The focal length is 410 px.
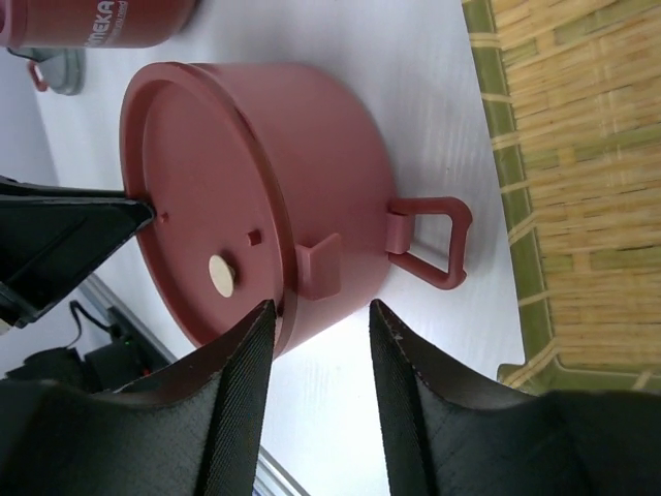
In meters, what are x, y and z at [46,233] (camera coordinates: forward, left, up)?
(0.216, 0.153, 0.010)

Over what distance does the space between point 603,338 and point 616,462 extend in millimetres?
118

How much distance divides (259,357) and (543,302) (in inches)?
3.75

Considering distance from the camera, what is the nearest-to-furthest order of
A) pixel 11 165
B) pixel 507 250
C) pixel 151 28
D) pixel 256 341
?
1. pixel 256 341
2. pixel 507 250
3. pixel 151 28
4. pixel 11 165

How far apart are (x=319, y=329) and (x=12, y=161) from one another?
69.7 centimetres

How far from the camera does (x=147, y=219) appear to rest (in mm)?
240

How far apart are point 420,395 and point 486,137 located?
112 millimetres

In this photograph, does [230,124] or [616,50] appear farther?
[230,124]

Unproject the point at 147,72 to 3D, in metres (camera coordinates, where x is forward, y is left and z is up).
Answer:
(0.179, 0.082, 0.080)

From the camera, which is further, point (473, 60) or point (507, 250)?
point (507, 250)

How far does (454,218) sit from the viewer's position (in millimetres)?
158

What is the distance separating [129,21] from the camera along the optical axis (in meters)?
0.220

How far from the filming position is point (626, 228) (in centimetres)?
12.4

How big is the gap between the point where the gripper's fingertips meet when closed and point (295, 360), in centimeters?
15.7

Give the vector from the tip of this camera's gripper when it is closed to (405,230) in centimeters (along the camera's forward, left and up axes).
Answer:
(2.8, -3.7, 2.9)

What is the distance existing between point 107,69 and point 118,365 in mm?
360

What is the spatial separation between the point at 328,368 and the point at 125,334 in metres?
0.412

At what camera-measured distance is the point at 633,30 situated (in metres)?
0.112

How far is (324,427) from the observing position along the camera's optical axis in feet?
0.960

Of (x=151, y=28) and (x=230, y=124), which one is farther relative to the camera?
(x=151, y=28)

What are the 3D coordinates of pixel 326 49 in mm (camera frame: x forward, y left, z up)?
(190, 2, 96)

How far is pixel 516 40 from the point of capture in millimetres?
130

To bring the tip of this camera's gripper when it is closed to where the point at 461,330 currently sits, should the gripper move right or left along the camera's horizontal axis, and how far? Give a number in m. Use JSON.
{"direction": "right", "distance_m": 0.063}

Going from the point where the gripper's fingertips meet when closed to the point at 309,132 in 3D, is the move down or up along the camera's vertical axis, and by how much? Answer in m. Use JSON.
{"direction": "up", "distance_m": 0.067}

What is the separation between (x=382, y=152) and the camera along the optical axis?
179mm

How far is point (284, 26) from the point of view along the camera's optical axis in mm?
204

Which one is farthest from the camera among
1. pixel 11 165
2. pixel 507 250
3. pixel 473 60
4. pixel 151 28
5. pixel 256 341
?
pixel 11 165
